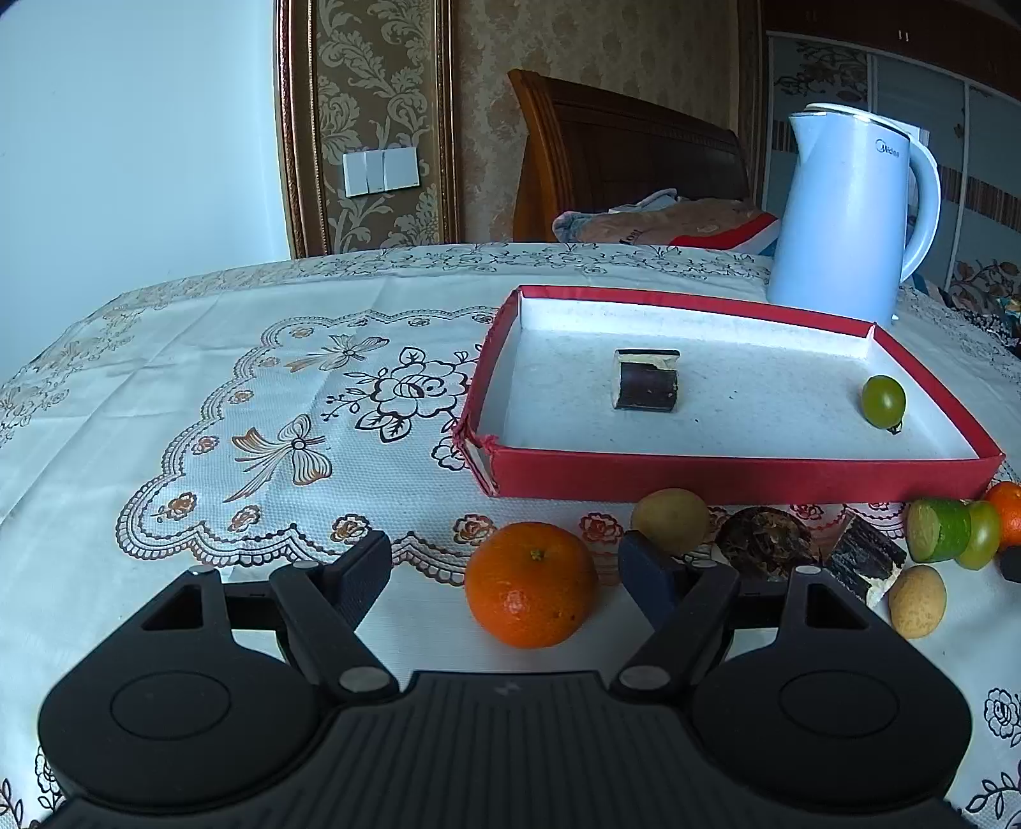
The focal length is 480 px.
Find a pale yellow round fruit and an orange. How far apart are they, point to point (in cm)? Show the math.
Pale yellow round fruit: pixel (672, 520), depth ≈ 16.9 cm
Orange: pixel (531, 584), depth ≈ 13.5 cm
Offset across the image ≈ 5.6 cm
Depth offset = 16.9 − 13.5 = 3.4 cm
Distance = √(offset across the image² + depth offset²) = √(5.6² + 3.4²) = 6.6 cm
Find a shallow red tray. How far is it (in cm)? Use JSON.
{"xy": [734, 479], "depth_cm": 18.8}
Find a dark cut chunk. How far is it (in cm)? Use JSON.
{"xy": [865, 555], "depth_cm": 13.5}
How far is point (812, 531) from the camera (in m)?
0.18
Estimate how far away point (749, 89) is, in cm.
210.2
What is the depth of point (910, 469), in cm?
17.3
